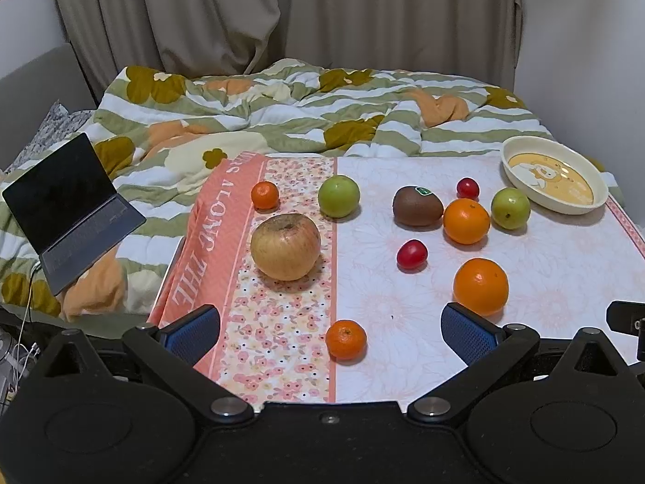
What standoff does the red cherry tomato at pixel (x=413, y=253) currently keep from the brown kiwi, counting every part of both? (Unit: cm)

4.2

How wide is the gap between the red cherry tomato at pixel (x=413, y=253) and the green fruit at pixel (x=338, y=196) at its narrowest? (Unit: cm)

8.5

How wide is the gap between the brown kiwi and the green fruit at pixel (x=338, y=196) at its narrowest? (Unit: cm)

4.2

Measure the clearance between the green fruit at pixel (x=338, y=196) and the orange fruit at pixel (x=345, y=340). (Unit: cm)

15.8

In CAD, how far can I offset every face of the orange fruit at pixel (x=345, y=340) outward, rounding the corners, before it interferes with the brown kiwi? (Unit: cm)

15.7

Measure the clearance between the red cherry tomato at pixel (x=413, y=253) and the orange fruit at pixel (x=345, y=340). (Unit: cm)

9.5

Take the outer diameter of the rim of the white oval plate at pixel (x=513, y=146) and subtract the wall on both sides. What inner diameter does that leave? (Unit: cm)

19.0

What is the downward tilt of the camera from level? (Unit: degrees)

45

